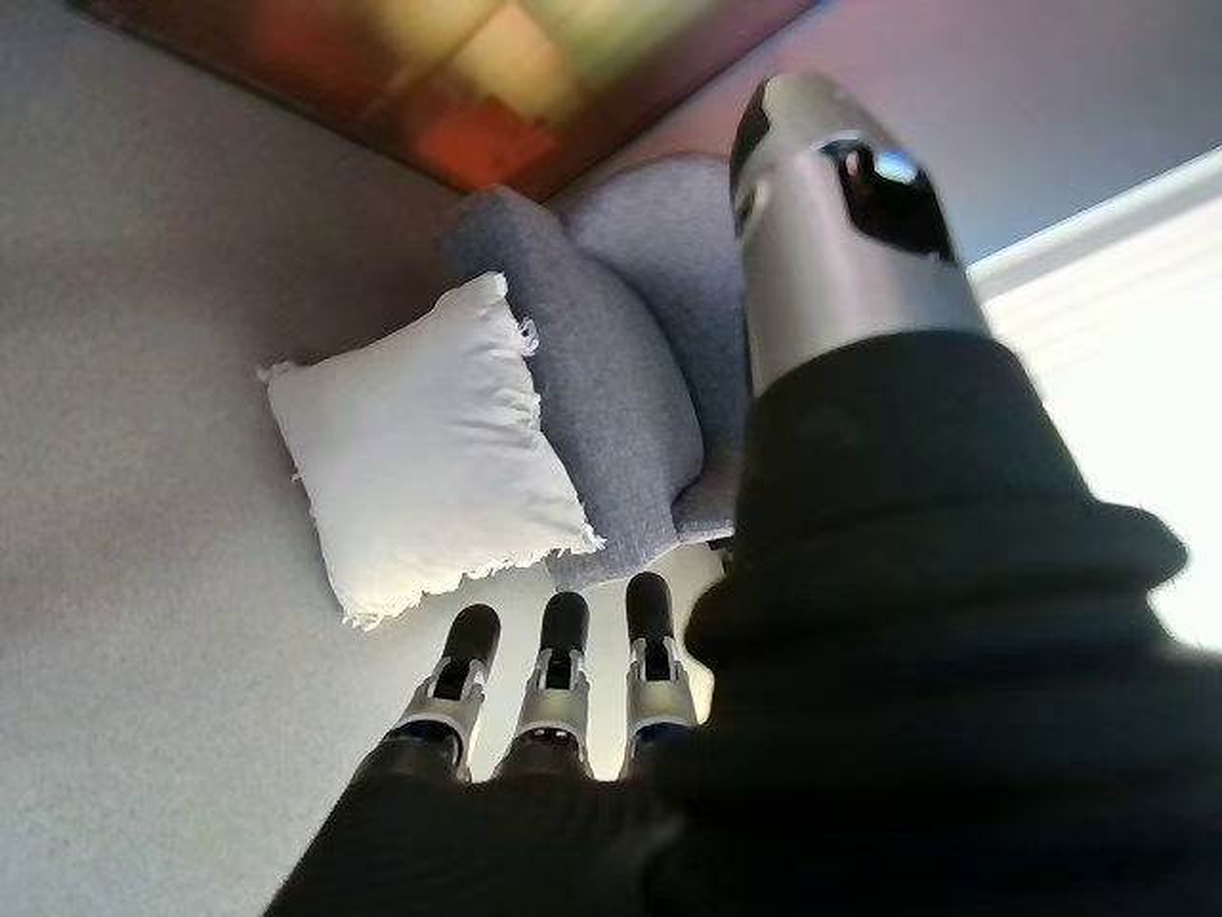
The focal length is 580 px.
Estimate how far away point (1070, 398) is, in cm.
182.0
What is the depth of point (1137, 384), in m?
1.718
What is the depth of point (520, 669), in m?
1.010
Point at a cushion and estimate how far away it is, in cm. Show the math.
Position in the image: (434, 478)
Edge pixels: (387, 339), (469, 575)
Apparent size = sqrt((469 - 387)^2 + (575 - 339)^2) = 250 px
Actual size ≈ 32.5 cm
Distance = focal length * actual size / apparent size = 580 * 32.5 / 250 = 75.4 cm
